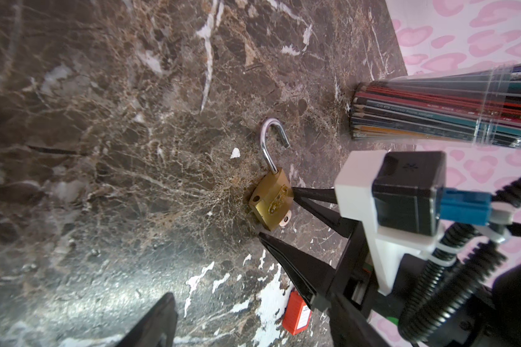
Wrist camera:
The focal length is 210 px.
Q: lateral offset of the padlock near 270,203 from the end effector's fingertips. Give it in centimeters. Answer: 2.1 cm right to line up with the padlock near 270,203.
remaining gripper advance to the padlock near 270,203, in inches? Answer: That'd be 4.2 in.
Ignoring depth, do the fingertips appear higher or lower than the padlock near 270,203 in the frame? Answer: The fingertips are lower in the frame.
